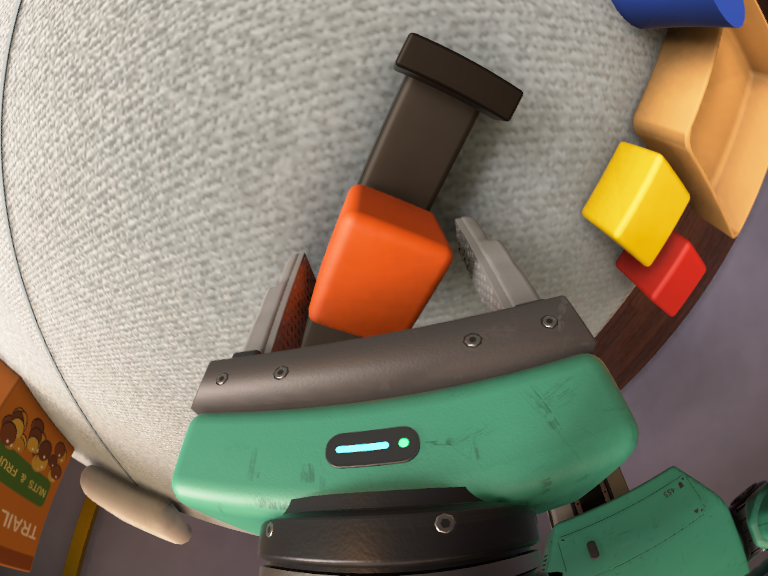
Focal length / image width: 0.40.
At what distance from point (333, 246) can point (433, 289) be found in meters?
0.041

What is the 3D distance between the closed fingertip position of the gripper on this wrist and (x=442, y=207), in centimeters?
4.2

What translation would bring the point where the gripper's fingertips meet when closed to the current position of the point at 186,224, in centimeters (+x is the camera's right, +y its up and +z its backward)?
(-12.5, 2.0, -0.1)

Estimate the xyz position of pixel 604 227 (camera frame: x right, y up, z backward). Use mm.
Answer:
(128, 35, -143)

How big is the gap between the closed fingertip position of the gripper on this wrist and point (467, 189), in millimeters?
59

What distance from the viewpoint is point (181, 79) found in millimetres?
115

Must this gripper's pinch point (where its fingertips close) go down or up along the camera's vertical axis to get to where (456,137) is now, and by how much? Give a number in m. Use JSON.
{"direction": "up", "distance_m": 0.048}

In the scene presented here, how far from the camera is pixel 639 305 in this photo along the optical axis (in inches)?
48.91

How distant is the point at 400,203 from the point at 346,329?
0.194 feet

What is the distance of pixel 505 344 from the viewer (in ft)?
0.222

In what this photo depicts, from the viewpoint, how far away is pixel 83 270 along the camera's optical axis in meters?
0.176

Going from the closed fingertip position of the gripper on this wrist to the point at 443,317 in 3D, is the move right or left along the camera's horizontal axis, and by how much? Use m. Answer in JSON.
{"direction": "right", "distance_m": 0.043}

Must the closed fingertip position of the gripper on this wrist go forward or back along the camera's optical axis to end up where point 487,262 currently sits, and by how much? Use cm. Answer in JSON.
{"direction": "back", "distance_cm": 4.7}

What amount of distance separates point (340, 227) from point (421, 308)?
0.045 m

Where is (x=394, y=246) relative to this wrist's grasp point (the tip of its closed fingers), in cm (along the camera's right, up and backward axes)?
(0.5, -0.6, 5.9)

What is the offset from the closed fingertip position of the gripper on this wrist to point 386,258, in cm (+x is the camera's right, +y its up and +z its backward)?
(0.2, -1.0, 5.7)

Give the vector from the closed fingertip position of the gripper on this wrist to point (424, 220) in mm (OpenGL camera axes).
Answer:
(18, 8, 39)

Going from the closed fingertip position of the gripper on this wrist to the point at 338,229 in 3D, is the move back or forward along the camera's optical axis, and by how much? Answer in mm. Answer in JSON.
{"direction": "back", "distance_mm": 60}

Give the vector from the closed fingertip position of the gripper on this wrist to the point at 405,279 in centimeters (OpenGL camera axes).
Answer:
(0.9, -1.7, 5.2)

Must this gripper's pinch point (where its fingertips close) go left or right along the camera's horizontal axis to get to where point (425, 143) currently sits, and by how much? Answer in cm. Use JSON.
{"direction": "right", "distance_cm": 2.0}
